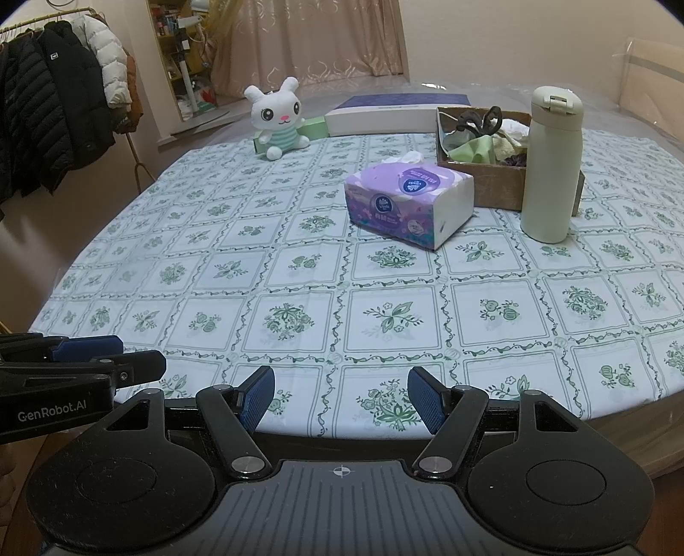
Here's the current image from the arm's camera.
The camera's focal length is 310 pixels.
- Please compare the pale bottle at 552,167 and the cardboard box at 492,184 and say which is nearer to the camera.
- That would be the pale bottle.
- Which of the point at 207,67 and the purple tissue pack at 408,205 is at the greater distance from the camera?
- the point at 207,67
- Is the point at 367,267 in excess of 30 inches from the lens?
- No
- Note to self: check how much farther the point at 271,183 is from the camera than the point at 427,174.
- About 9.5 inches further away.
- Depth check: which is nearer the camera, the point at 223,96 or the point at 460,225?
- It looks like the point at 460,225 is nearer.
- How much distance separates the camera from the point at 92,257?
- Maybe 20.2 inches.
